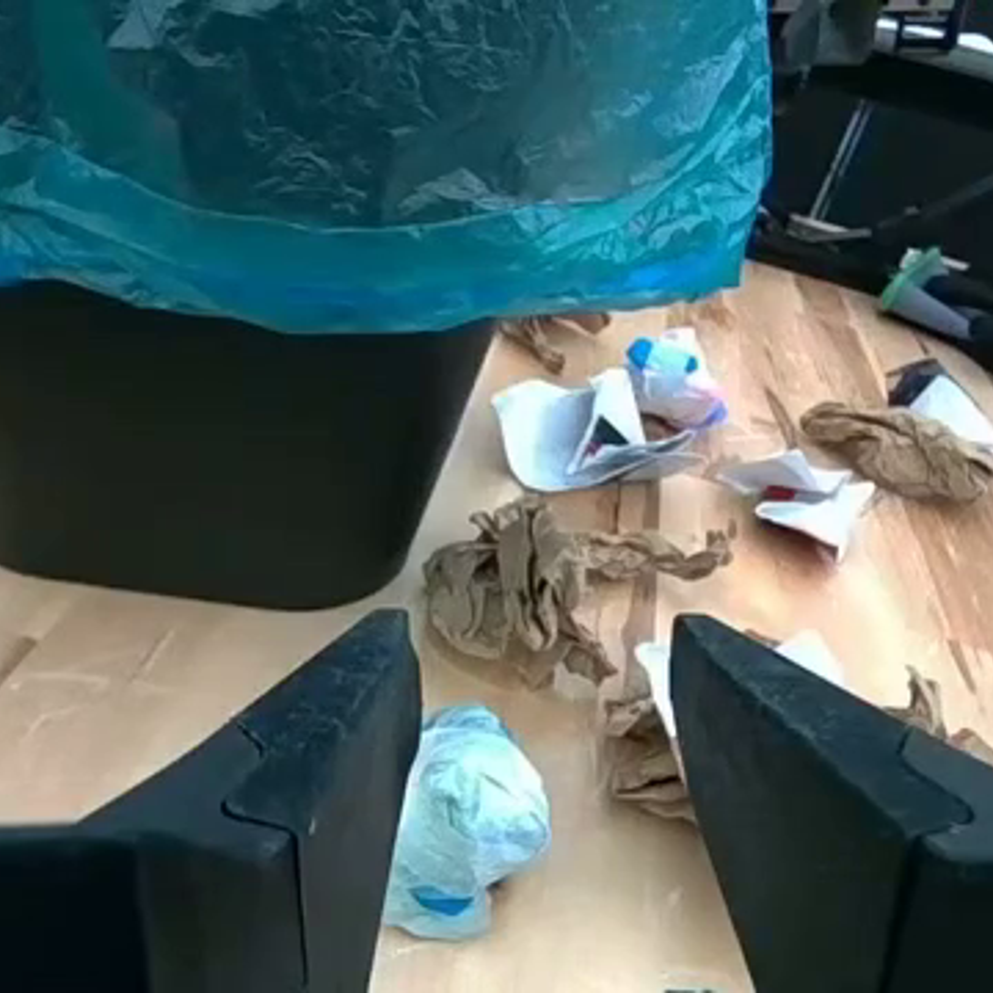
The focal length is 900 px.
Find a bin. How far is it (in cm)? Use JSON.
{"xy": [183, 456], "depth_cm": 23.1}
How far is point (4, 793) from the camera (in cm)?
20.3
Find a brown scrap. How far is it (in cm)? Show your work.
Location: (900, 445)
Endpoints: (814, 406), (987, 492)
Apparent size = sqrt((987 - 814)**2 + (492 - 406)**2) = 193 px
Real size ~ 8.9 cm
Distance = focal length * real size / apparent size = 900 * 8.9 / 193 = 41.5 cm
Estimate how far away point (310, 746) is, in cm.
7.1
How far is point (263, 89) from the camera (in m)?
0.16
